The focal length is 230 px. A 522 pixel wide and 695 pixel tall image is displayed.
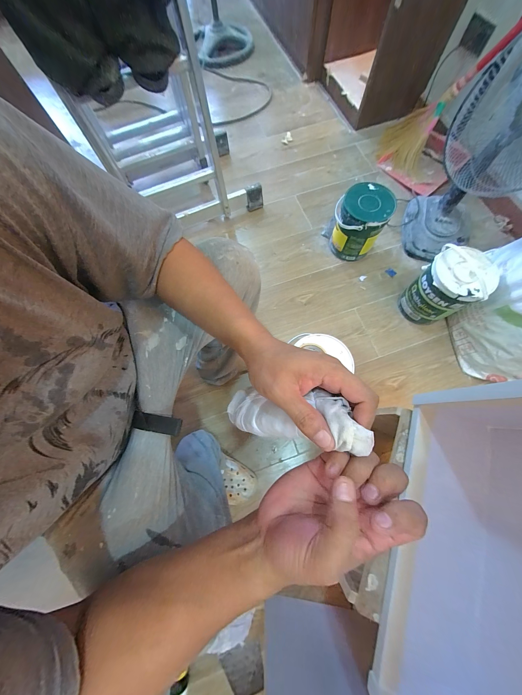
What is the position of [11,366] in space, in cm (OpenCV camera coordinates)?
(-21.2, 1.6, 19.6)

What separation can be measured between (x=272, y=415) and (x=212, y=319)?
0.450ft

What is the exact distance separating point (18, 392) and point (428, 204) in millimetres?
1335

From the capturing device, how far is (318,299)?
2.976 ft

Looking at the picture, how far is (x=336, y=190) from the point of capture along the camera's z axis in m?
1.053

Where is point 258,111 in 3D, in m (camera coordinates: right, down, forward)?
(-0.013, -1.257, 1.228)

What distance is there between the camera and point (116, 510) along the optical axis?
1.028 ft

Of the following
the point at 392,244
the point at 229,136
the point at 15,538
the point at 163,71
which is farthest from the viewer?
the point at 229,136

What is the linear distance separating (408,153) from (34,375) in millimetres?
1528

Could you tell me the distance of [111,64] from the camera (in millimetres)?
490

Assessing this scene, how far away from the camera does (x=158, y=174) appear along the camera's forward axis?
40.31 inches

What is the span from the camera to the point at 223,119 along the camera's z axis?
1.219 meters

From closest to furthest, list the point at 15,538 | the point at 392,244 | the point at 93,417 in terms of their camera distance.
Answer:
the point at 15,538
the point at 93,417
the point at 392,244

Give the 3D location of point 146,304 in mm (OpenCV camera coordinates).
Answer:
(-197, -75, 396)

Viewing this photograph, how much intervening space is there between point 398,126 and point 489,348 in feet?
3.718

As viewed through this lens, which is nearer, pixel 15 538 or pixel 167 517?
pixel 15 538

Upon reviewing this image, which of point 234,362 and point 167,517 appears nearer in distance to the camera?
point 167,517

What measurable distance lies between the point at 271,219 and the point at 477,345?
35.40 inches

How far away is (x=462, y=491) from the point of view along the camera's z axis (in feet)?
1.258

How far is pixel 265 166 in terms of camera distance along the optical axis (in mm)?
1104

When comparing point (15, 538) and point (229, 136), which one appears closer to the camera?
point (15, 538)

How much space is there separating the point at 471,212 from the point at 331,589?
4.690 ft

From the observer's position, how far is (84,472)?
0.243 meters
